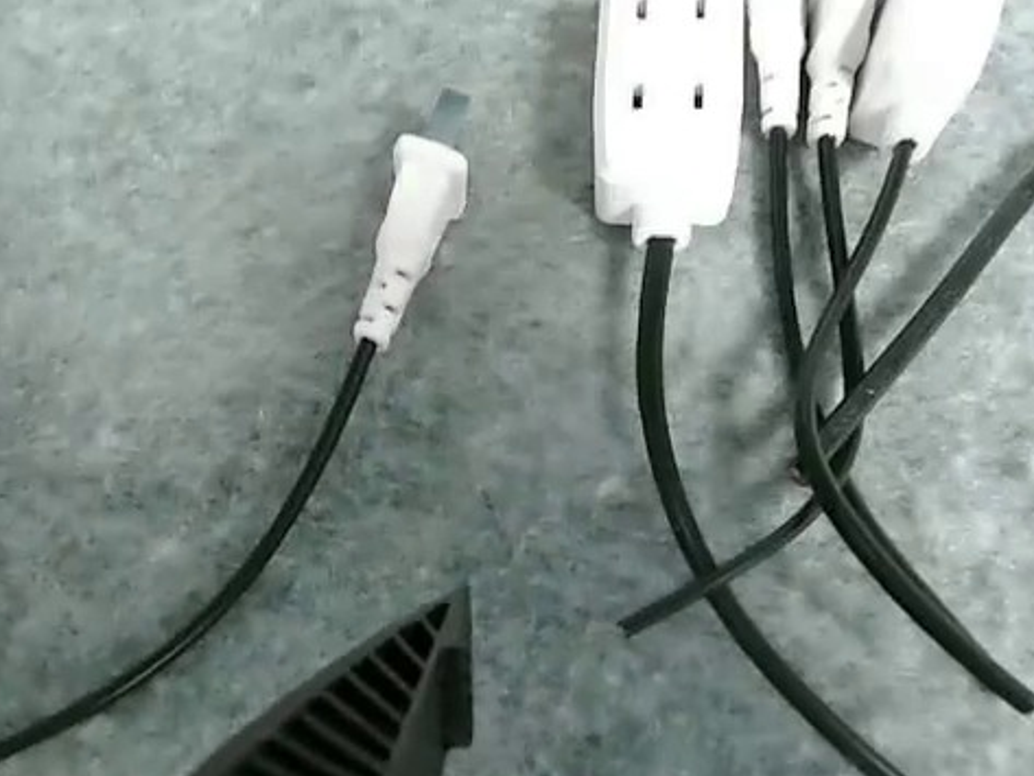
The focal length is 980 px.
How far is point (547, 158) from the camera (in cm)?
21.1
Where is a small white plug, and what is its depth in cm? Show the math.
Pixel: (429, 169)
Endpoints: (395, 331), (449, 90)
Apparent size = √((449 − 395)² + (331 − 90)²) = 247 px
Physical size ≈ 5.0 cm
Distance = focal length × physical size / apparent size = 980 × 5.0 / 247 = 19.8 cm
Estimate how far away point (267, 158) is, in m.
0.209
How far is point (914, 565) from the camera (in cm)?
18.8
